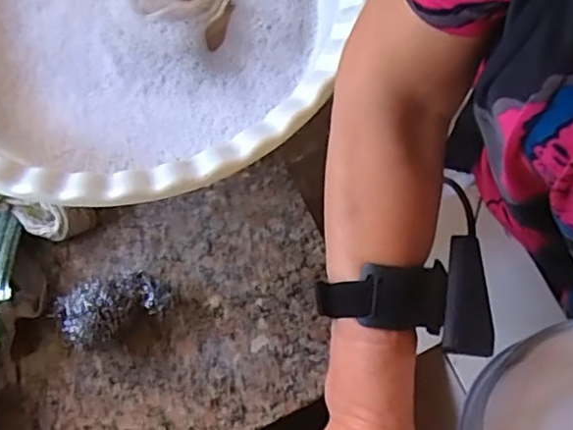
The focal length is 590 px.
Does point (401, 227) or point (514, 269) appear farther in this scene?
point (514, 269)

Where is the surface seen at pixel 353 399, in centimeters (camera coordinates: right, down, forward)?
(3.9, 10.7, 34.3)

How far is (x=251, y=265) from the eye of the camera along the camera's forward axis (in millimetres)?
499

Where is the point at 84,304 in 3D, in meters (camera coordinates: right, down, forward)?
(-0.152, 0.068, 0.447)

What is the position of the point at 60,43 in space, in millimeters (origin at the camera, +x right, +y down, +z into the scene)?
(-186, -141, 490)

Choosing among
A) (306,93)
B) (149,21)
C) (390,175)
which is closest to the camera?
(390,175)

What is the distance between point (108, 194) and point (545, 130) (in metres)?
0.260

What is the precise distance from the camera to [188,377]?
18.55 inches

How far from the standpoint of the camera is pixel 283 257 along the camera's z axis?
0.499 m

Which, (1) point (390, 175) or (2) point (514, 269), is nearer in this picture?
(1) point (390, 175)

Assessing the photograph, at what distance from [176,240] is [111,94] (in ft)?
0.427

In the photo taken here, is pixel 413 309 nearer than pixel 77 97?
Yes

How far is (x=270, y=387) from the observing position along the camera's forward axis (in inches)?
18.43

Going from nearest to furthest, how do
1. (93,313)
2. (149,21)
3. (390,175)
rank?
(390,175)
(93,313)
(149,21)

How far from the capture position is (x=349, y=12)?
42.5 cm

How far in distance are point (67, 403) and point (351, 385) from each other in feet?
0.813

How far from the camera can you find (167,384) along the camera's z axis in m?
0.471

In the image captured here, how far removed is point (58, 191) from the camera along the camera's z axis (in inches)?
14.89

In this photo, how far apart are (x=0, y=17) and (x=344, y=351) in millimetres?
397

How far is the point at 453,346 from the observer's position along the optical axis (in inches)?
13.57

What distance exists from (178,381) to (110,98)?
0.757ft

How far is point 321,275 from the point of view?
19.53 inches

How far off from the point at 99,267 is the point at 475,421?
316 mm
